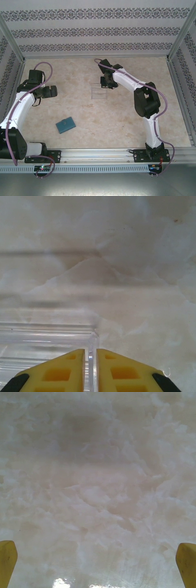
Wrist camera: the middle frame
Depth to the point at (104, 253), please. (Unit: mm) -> around 137 mm
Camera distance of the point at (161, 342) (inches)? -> around 5.8 in
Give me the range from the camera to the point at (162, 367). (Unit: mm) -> around 151 mm
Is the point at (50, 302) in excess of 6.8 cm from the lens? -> yes
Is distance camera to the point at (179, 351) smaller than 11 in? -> yes
